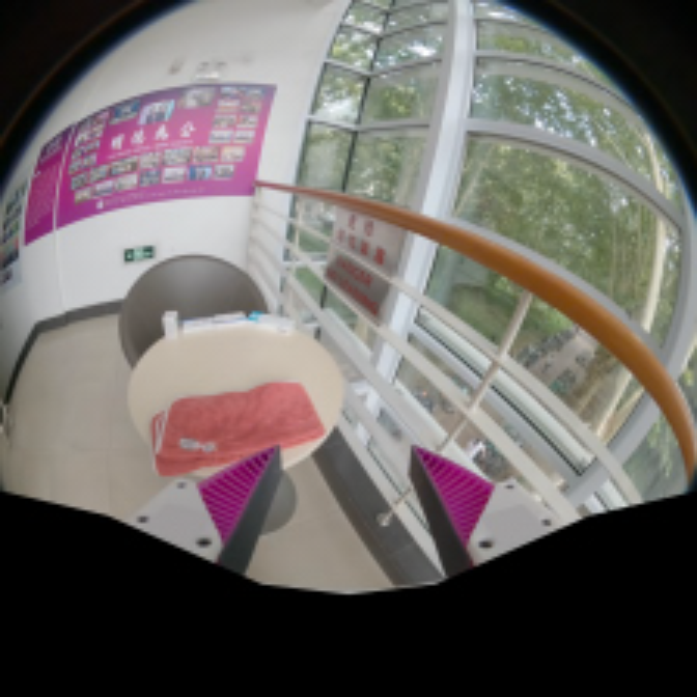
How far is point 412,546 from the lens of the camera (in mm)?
912

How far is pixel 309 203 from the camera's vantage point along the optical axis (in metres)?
2.597

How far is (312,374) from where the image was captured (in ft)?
2.407

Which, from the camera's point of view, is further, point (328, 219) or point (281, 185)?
point (328, 219)

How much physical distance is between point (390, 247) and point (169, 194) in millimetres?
2210

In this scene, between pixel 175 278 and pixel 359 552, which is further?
pixel 175 278

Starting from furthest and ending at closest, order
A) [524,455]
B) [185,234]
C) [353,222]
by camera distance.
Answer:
[185,234]
[353,222]
[524,455]

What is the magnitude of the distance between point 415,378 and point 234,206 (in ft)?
7.353

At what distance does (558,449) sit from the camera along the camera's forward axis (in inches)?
47.87

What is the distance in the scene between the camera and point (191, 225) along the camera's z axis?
1988 mm

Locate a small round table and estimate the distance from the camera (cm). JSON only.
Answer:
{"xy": [297, 365], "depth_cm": 75.2}

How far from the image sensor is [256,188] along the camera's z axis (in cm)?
205.4

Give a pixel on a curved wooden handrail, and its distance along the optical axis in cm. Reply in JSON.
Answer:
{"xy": [530, 275], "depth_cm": 37.6}

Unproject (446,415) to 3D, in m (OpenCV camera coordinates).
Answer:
(0.778, 0.541, 2.033)

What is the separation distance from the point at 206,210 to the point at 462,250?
2.362m

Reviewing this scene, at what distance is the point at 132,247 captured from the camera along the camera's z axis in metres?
1.752

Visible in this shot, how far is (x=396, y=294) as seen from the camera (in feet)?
5.935

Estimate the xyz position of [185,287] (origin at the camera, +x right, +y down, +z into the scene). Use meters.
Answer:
(-0.865, -0.315, 1.226)

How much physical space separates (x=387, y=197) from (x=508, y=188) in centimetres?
121.7
